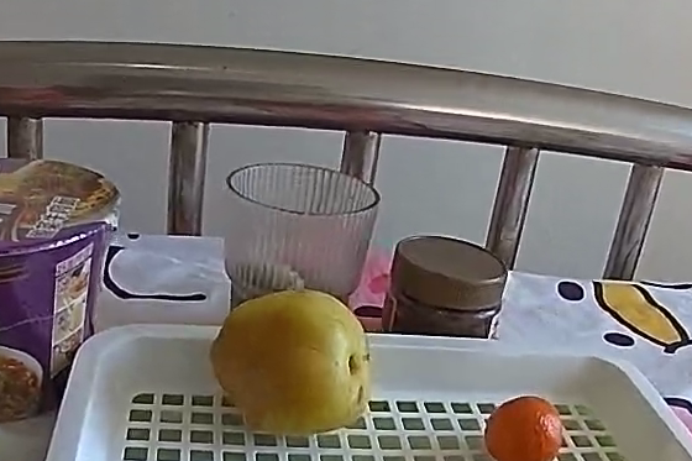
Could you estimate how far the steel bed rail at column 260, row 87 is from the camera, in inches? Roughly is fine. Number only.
22

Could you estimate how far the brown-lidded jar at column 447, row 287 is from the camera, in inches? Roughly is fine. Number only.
17

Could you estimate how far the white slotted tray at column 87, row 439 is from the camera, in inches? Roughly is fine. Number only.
12

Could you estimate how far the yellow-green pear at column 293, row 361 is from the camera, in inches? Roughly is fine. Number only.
13

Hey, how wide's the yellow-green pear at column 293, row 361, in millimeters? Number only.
75

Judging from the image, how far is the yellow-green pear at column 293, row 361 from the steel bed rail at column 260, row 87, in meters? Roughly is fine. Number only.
0.30

